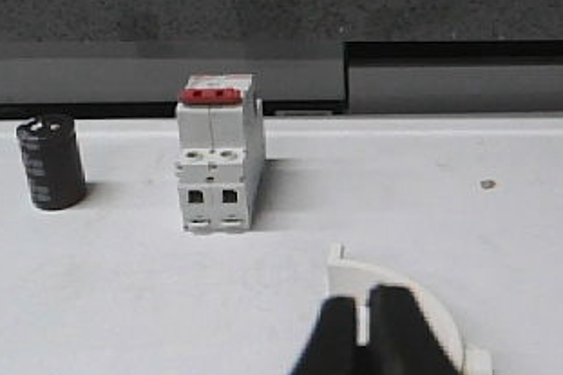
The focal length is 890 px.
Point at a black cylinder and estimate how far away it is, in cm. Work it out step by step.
Location: (51, 165)
Opposite edges: (42, 114), (62, 208)
Span in pixels = sqrt((62 - 42)**2 + (208 - 114)**2) = 96 px
Physical span ~ 5.3 cm
Depth = focal length * physical span / span in pixels = 890 * 5.3 / 96 = 49.1 cm
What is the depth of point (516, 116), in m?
0.58
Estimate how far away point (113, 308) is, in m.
0.42
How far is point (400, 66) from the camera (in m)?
0.59
